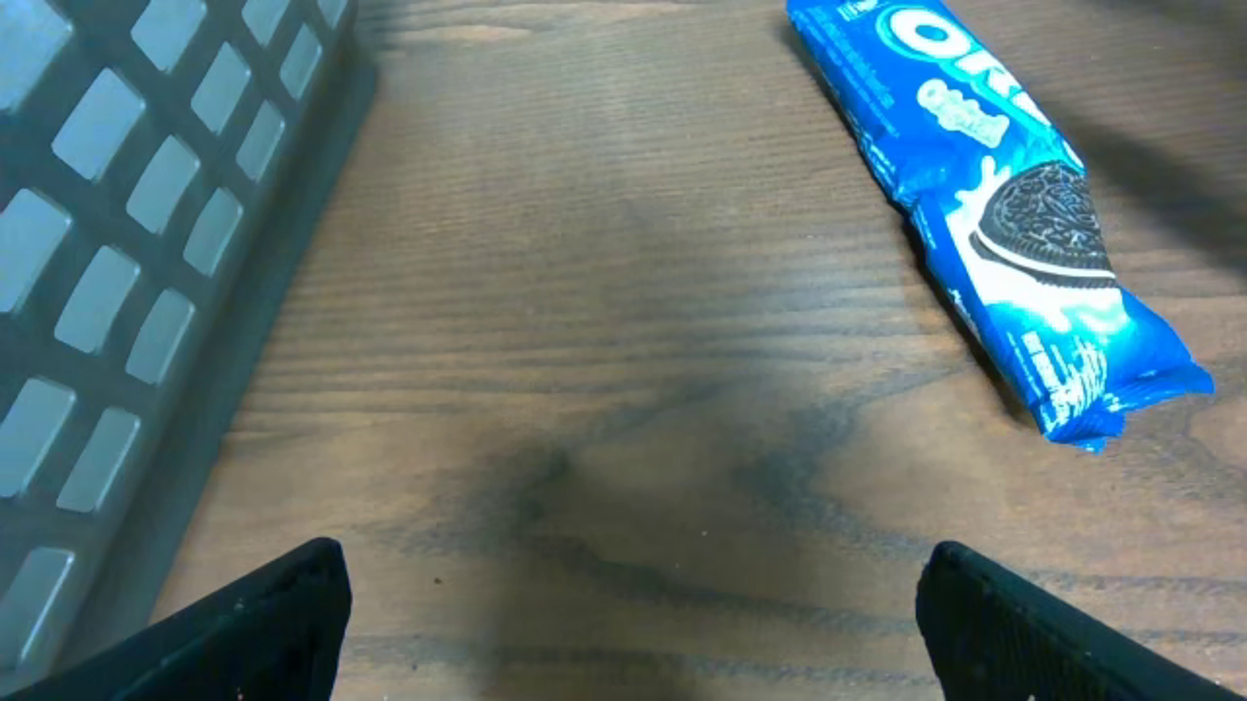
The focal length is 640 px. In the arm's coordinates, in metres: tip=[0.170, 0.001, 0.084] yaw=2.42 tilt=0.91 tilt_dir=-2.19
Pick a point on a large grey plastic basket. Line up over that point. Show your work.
Large grey plastic basket: pixel (184, 104)
Spot straight below the gripper: (664, 611)
Gap right in the image ≈ -0.123 m
Gap up in the image ≈ 0.121 m
Image right, in the arm's axes = (cos(yaw), sin(yaw)) = (cos(2.42), sin(2.42)) = (-0.751, 0.661)
Image up, in the arm's axes = (-sin(yaw), cos(yaw)) = (-0.661, -0.751)
Move = gap right × image right + gap up × image up = -0.123 × (-0.751, 0.661) + 0.121 × (-0.661, -0.751) = (0.012, -0.172) m
Goal = tip + move = (0.170, 0.001) + (0.012, -0.172) = (0.182, -0.171) m
Distance to move = √(0.012² + (-0.172)²) = 0.172 m
Already lined up (within 0.02 m)? 0.172 ≥ 0.02, so no
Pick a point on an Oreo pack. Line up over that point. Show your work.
Oreo pack: pixel (971, 158)
Spot straight below the gripper: (664, 611)
Gap right in the image ≈ 0.099 m
Gap up in the image ≈ 0.130 m
Image right, in the arm's axes = (cos(yaw), sin(yaw)) = (cos(2.42), sin(2.42)) = (-0.751, 0.661)
Image up, in the arm's axes = (-sin(yaw), cos(yaw)) = (-0.661, -0.751)
Move = gap right × image right + gap up × image up = 0.099 × (-0.751, 0.661) + 0.130 × (-0.661, -0.751) = (-0.160, -0.032) m
Goal = tip + move = (0.170, 0.001) + (-0.160, -0.032) = (0.010, -0.031) m
Distance to move = √((-0.160)² + (-0.032)²) = 0.163 m
Already lined up (within 0.02 m)? 0.163 ≥ 0.02, so no
